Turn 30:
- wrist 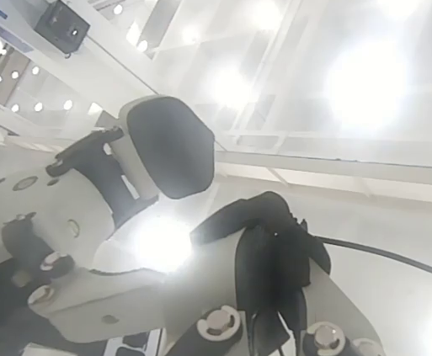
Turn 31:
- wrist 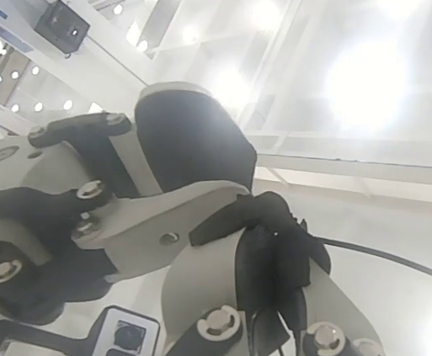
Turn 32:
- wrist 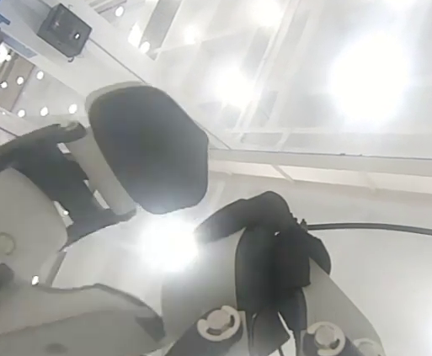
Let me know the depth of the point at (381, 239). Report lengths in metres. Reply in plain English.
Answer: Somewhere near 5.85 m.
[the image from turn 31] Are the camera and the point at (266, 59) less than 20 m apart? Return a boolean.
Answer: True
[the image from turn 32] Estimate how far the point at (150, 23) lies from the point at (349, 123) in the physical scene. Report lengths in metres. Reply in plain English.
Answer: The distance is about 7.22 m.
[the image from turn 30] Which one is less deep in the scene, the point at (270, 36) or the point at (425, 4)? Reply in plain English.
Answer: It looks like the point at (425, 4) is nearer.
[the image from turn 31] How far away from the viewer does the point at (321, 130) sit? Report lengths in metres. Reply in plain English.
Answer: It's about 7.50 m away.
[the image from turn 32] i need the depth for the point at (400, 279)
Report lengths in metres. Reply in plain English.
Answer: Around 5.37 m.
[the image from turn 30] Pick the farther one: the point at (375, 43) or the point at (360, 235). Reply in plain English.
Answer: The point at (375, 43) lies farther out.
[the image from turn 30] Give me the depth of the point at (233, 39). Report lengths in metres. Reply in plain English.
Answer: Maybe 10.31 m.
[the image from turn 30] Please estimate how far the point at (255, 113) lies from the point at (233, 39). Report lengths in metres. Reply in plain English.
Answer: Just about 2.37 m.
